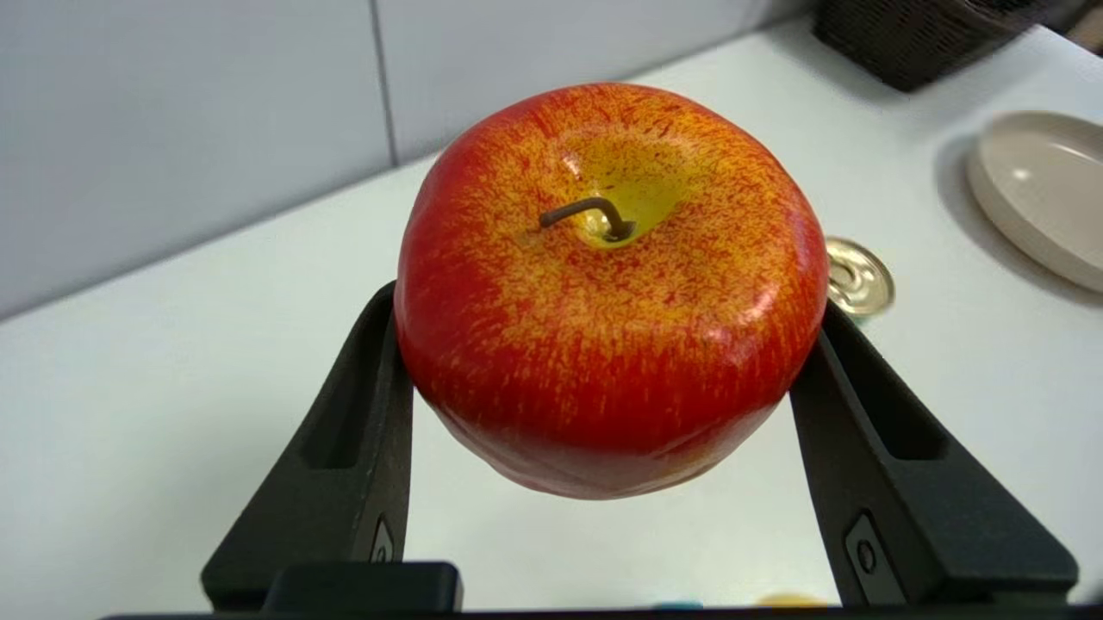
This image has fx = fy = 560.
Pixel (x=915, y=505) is 10 inches above the table.
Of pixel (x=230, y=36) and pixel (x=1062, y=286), pixel (x=230, y=36) is higher.
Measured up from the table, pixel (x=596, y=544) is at 0 inches.
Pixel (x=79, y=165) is 3 inches above the table.
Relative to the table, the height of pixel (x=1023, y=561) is 10 inches.
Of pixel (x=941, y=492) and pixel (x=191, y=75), pixel (x=941, y=492) is higher.
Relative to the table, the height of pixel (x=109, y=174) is 3 inches.
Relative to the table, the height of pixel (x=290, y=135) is 2 inches.
